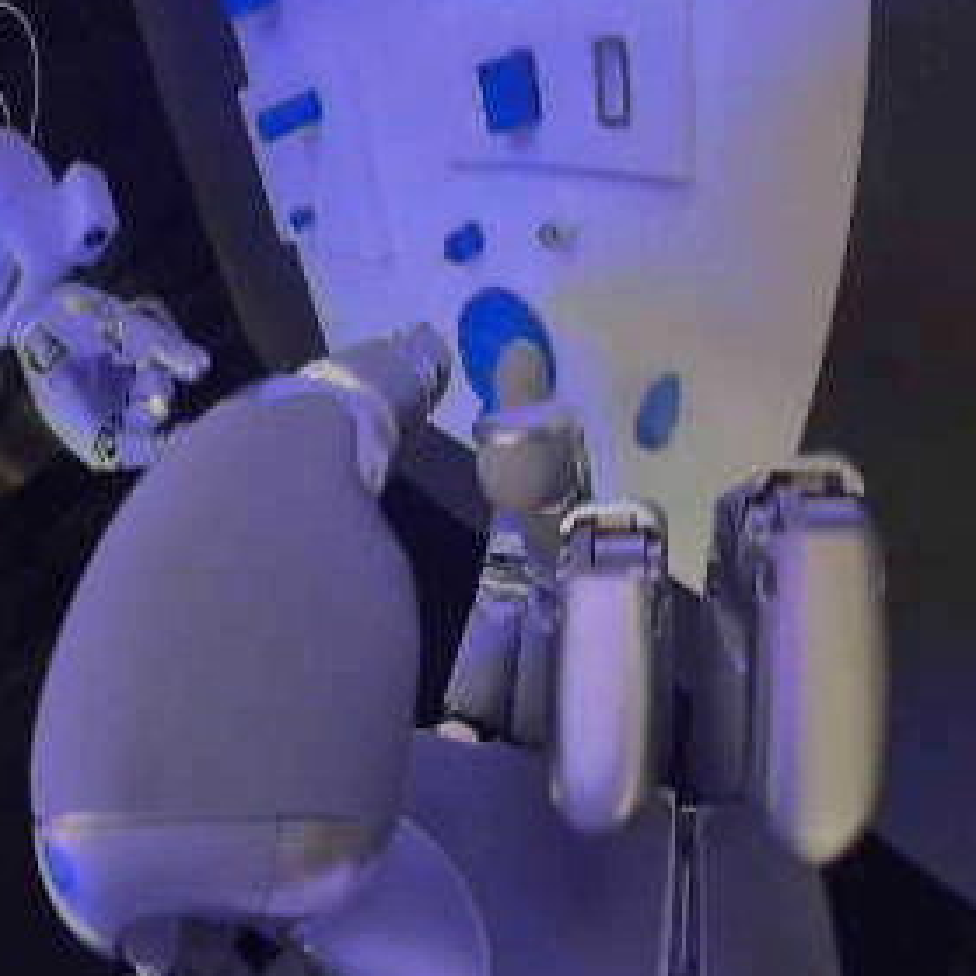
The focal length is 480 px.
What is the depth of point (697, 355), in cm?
16.6
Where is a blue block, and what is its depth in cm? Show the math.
Pixel: (512, 78)
Edge pixels: (504, 59), (514, 128)
Size in the image = √((514 - 504)² + (128 - 59)²) = 70 px
True size ≈ 2.1 cm
Distance from the camera = focal length × true size / size in the image = 480 × 2.1 / 70 = 14.4 cm
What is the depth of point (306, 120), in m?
0.24
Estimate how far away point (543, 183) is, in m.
0.18
